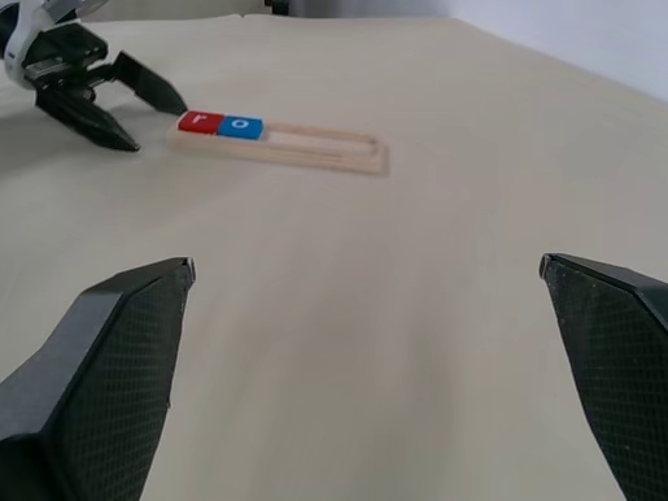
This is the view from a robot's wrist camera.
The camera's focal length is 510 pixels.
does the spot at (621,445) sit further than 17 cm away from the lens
No
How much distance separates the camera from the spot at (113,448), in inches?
2.7 in
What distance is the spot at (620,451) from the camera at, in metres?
0.075 m
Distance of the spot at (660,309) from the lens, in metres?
0.069 m
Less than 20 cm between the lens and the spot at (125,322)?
Yes
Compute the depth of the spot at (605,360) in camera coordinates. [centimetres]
8.0 cm
